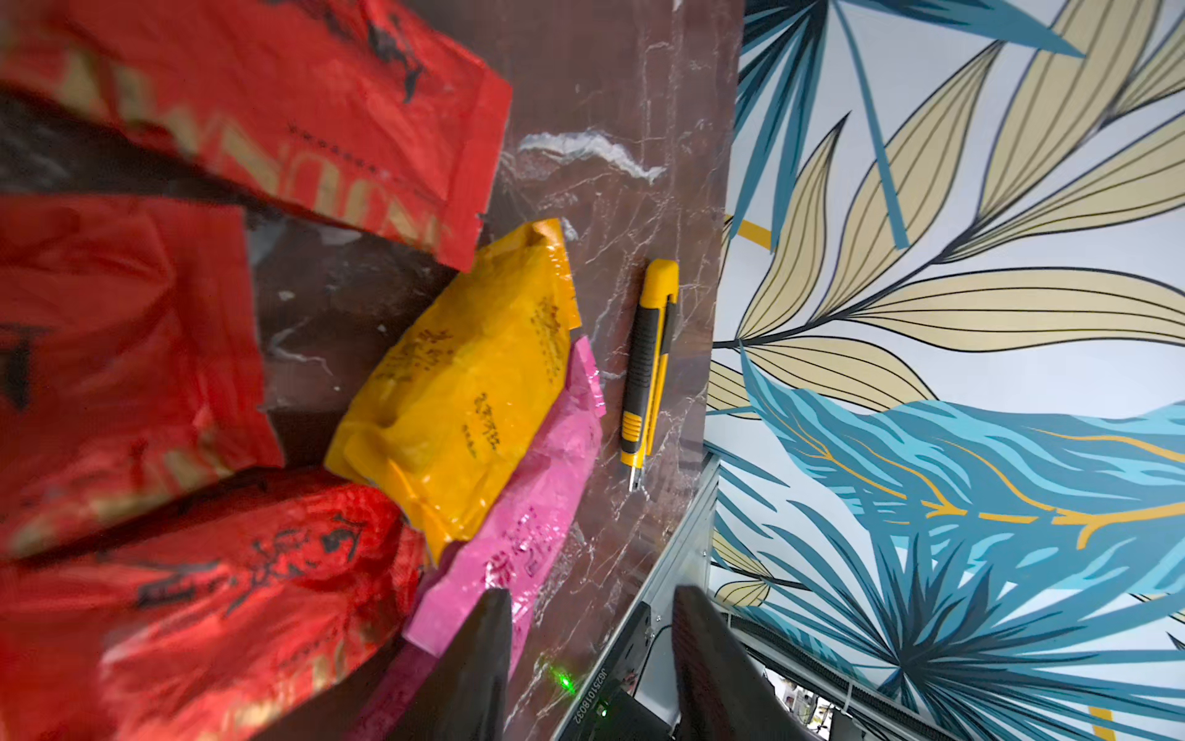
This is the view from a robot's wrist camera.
**Question:** From the camera's view, does putting your hand on the left side of the yellow utility knife at pixel [656, 315] and pushing move the yellow utility knife at pixel [656, 315] toward the red sachet at pixel [323, 101]?
**Answer:** no

**Question:** Suppose the image is a map with north at the top. Is the yellow utility knife at pixel [656, 315] north of the red sachet at pixel [323, 101]?
**Answer:** no

**Question:** If the image were cropped to keep only x >= width / 2, would the red sachet at pixel [323, 101] be cut out?
**Answer:** yes

**Question:** If a torch held at the camera lights two identical objects, which ends up lit more weakly, the yellow utility knife at pixel [656, 315] or the red sachet at pixel [323, 101]?
**Answer:** the yellow utility knife

